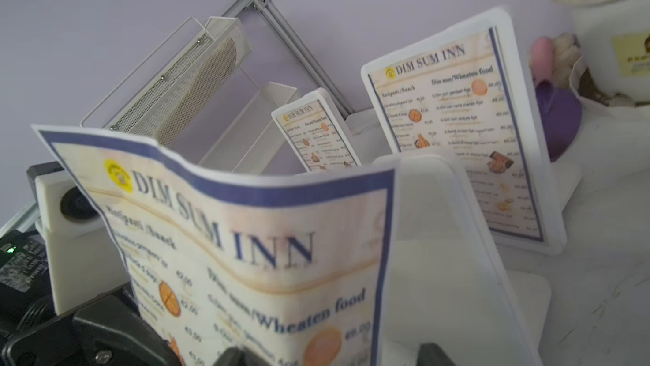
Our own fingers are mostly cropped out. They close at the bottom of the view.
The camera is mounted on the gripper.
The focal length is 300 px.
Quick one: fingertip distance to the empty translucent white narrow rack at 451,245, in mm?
120 millimeters
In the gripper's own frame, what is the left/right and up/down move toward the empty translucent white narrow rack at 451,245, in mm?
76 millimeters to the right, 23 millimeters down
